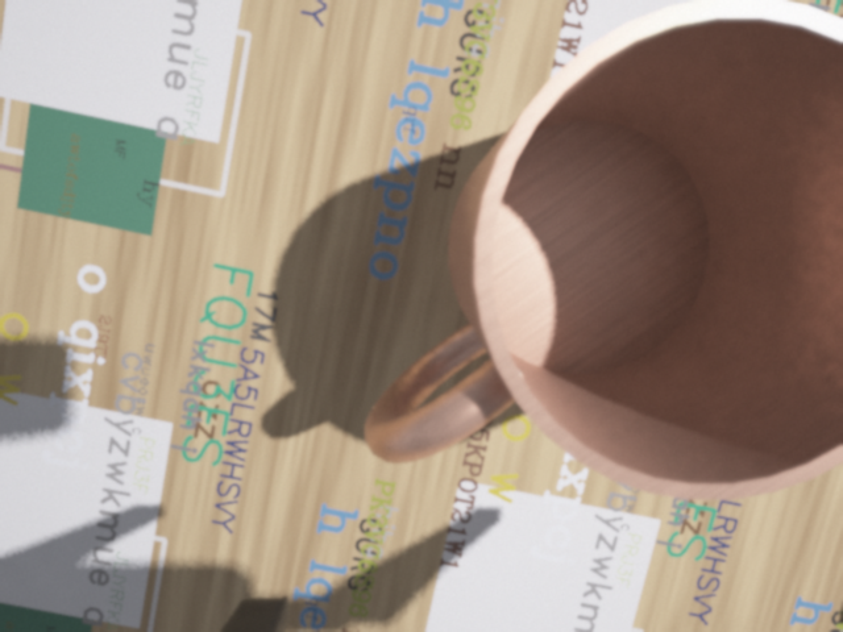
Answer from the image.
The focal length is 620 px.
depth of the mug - 19.8cm
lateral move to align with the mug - 5.1cm to the right
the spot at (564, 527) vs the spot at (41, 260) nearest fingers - the spot at (564, 527)
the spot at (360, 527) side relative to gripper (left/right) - left
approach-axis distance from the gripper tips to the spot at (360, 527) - 9.7cm
